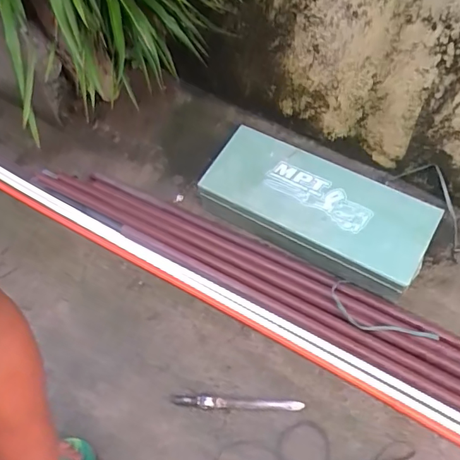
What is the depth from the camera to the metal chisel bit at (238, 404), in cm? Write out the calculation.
Edge pixels: (171, 400), (304, 403)
True size parallel to the image plane ~ 35.8 cm
Size in pixels = sqrt((304 - 171)**2 + (403 - 400)**2) = 133 px
Focal length ~ 480 px
Depth = focal length * true size / size in pixels = 480 * 35.8 / 133 = 129.2 cm
